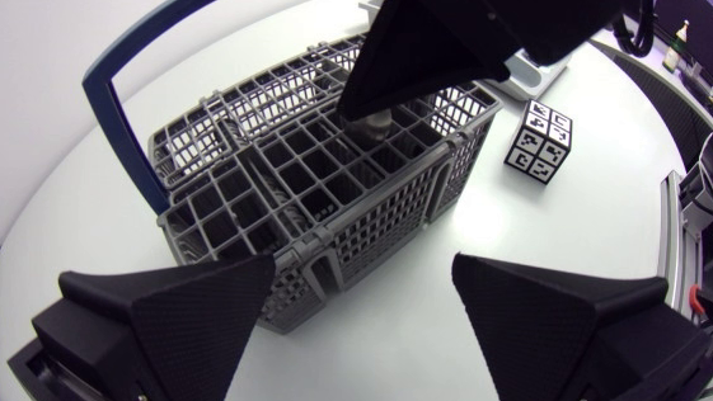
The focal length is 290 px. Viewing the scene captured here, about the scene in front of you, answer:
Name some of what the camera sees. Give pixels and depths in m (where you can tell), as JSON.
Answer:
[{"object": "basket", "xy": [312, 199]}, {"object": "utensil", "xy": [378, 122], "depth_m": 0.159}]

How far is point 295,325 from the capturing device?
20.7 cm

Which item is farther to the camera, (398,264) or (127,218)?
(127,218)

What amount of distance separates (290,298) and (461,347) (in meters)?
0.14

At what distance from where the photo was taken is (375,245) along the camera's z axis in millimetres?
194

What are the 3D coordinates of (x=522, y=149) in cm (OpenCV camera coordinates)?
(17.6, -5.3, 26.6)

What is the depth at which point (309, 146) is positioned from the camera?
0.563 feet

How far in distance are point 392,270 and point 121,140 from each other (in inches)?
8.41

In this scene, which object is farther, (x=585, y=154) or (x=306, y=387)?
(x=585, y=154)

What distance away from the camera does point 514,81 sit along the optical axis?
0.33 meters

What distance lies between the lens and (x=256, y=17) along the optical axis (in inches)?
22.26

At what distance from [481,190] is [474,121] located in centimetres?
12.5

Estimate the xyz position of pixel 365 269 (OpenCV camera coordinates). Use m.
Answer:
(0.007, 0.054, 0.221)

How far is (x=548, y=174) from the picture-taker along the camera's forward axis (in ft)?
0.87

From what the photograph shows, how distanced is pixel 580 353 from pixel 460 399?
18.7 cm

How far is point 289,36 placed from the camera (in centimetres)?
49.0

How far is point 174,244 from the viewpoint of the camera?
0.12m

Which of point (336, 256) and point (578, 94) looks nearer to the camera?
point (336, 256)
